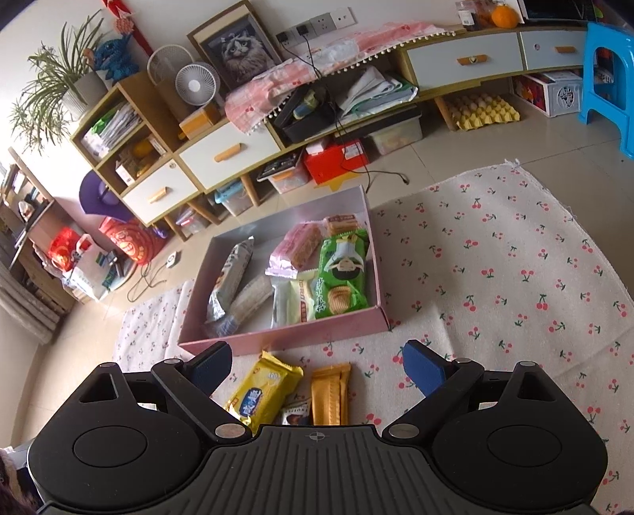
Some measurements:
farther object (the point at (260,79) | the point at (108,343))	the point at (108,343)
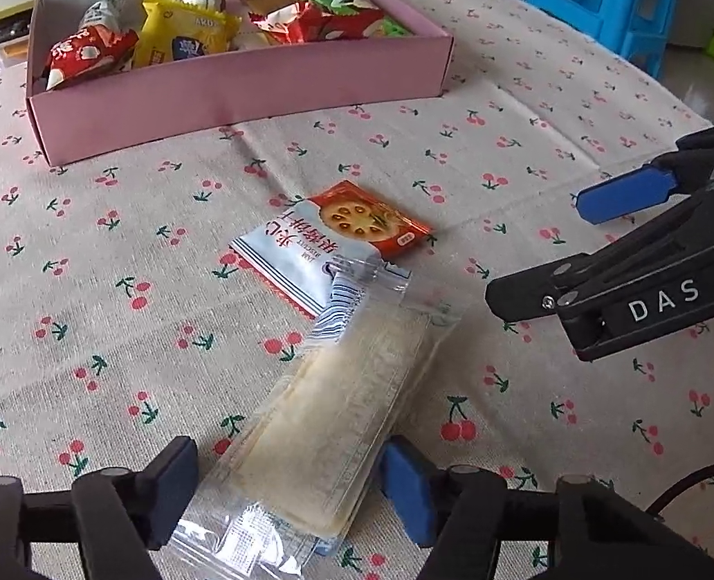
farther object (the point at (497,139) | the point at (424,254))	the point at (497,139)
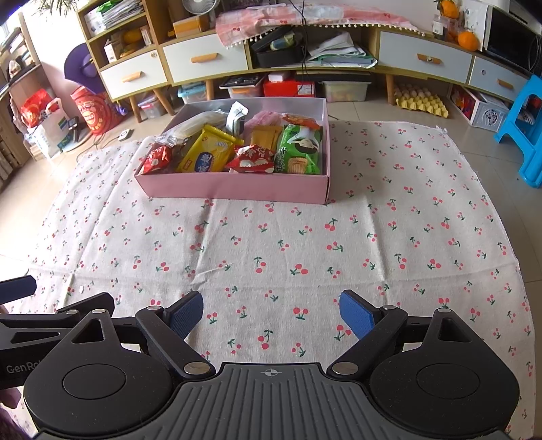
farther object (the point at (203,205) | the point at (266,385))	the point at (203,205)
